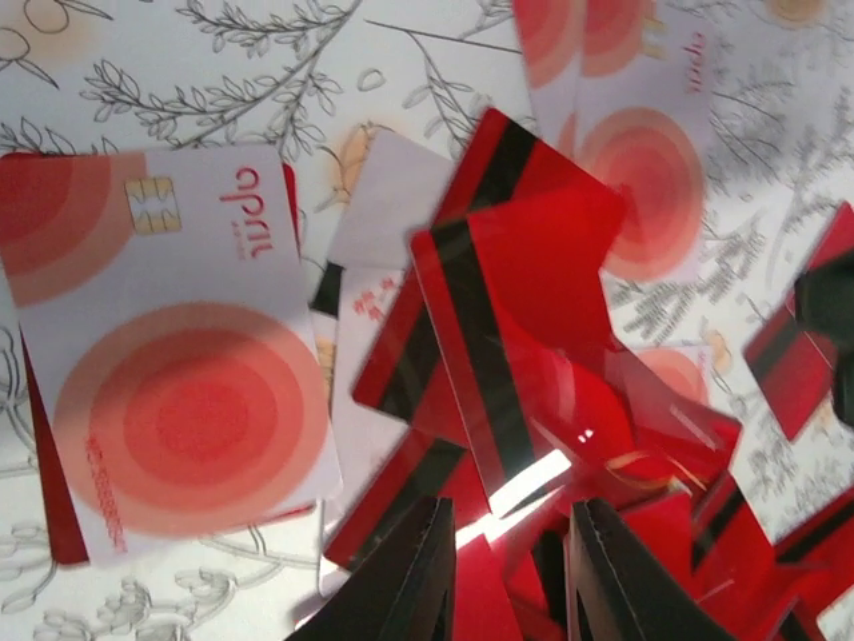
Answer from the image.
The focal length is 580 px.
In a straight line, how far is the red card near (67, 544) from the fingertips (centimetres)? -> 10
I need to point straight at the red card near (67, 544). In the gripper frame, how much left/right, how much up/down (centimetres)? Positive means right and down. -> (-9, 2)
